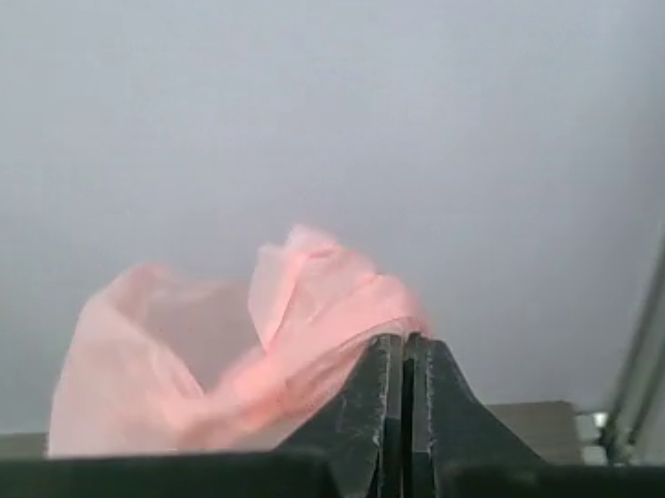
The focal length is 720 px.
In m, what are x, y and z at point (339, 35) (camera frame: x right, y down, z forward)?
(0.004, -0.104, 0.354)

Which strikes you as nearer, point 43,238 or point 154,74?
point 154,74

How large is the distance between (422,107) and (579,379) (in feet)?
0.964

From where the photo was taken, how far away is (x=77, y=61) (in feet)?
1.227

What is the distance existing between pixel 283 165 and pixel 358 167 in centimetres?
4.2

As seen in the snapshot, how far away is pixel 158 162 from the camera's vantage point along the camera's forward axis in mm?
416

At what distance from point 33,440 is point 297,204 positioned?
349 mm

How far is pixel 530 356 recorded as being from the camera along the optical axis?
0.535m

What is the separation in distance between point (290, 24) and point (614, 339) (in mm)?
333

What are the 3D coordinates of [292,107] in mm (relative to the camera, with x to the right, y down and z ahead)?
(-20, -74, 385)

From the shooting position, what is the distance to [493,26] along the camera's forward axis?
13.58 inches

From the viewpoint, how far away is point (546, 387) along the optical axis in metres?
0.566

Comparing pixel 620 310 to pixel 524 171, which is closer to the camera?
pixel 524 171

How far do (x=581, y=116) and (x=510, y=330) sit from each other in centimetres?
19.0

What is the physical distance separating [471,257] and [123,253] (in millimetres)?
221

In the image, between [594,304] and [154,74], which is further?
[594,304]

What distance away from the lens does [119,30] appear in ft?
1.181

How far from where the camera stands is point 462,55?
35.7 cm

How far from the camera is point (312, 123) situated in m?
0.392

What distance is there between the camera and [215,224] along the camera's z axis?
0.448 m

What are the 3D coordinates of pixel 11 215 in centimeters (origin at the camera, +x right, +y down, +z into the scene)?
(-18.8, -2.0, 45.1)
